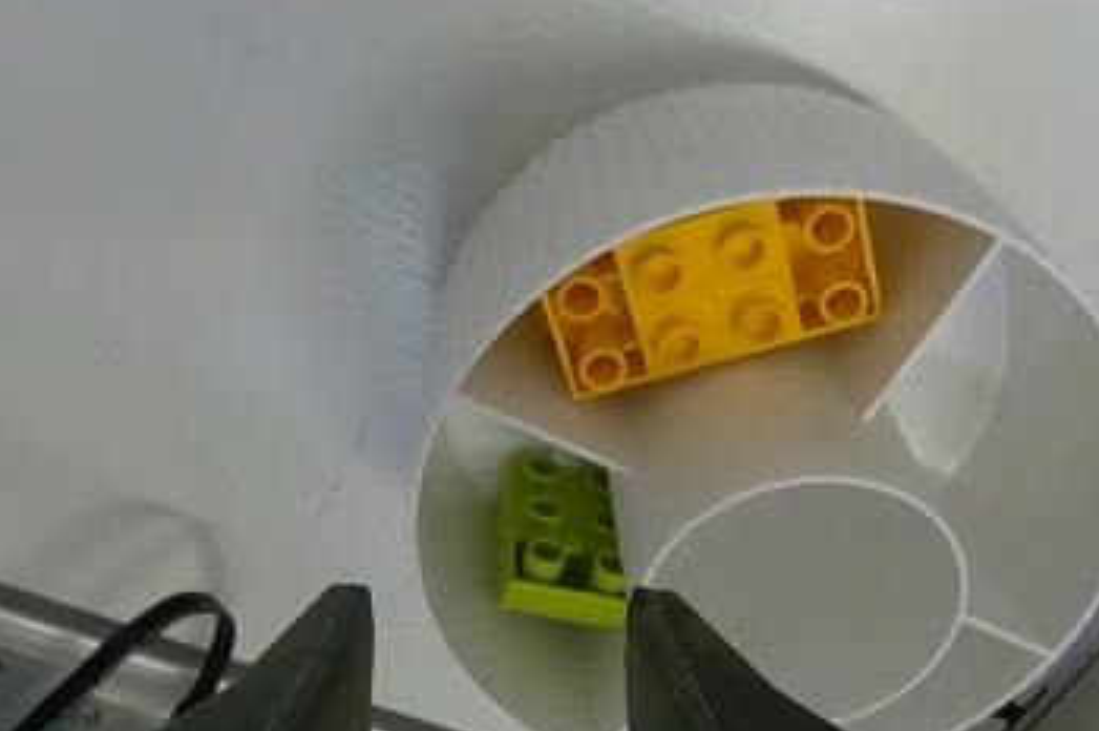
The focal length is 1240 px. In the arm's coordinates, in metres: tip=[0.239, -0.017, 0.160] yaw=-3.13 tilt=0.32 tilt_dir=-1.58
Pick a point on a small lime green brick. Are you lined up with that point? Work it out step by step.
Small lime green brick: at (555, 524)
Going straight down, the gripper lands at: (496, 278)
Gap right in the image ≈ 0.013 m
Gap up in the image ≈ -0.076 m
Image right, in the arm's axes = (cos(yaw), sin(yaw)) = (cos(-3.13), sin(-3.13)) = (-1.000, -0.012)
Image up, in the arm's axes = (-sin(yaw), cos(yaw)) = (0.012, -1.000)
Move = gap right × image right + gap up × image up = 0.013 × (-1.000, -0.012) + (-0.076) × (0.012, -1.000) = (-0.014, 0.076) m
Goal = tip + move = (0.239, -0.017) + (-0.014, 0.076) = (0.225, 0.059) m
Length of the move = √((-0.014)² + 0.076²) = 0.077 m
Lined up (within 0.02 m)? 0.077 ≥ 0.02, so no
